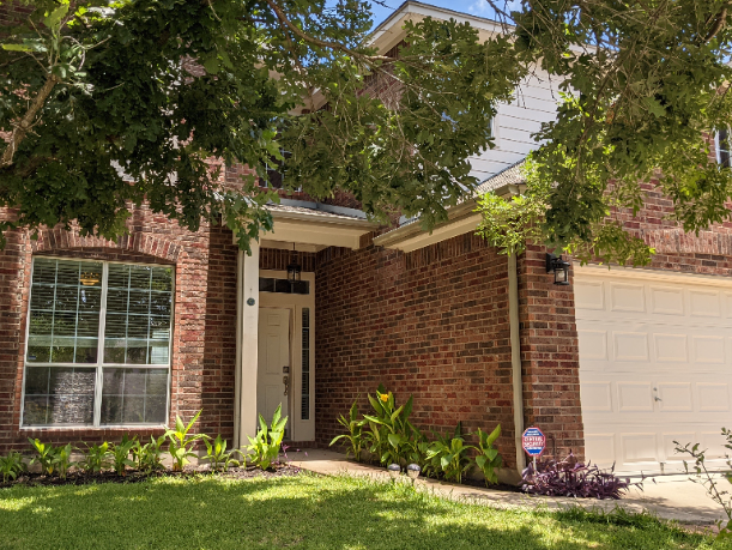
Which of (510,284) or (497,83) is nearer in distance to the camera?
(497,83)

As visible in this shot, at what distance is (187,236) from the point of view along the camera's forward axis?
930 centimetres

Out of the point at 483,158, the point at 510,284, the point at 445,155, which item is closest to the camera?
the point at 445,155

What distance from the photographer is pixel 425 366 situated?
9.34 m

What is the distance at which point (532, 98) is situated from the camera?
410 inches

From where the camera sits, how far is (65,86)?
3784 millimetres

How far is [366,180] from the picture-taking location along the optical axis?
18.1ft

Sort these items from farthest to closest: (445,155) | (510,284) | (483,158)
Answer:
(483,158) → (510,284) → (445,155)

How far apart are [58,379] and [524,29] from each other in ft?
22.6

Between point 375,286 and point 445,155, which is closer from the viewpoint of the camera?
point 445,155

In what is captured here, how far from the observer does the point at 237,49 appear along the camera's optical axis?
204 inches

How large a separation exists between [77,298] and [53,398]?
4.14ft

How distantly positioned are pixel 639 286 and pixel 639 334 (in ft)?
2.05

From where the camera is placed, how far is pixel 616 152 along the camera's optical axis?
4.77m

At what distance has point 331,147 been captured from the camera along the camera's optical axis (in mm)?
5541

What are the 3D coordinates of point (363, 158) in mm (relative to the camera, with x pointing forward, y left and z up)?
(5767, 22, 972)

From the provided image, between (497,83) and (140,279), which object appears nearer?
(497,83)

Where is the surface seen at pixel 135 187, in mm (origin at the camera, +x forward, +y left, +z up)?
(5420, 1840, 699)

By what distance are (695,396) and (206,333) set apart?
6440mm

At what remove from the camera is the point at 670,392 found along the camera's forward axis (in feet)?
29.3

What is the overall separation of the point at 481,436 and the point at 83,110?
5.62 meters

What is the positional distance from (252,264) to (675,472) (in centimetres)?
589

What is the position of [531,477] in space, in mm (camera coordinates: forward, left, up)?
(7406, -1702, -2091)
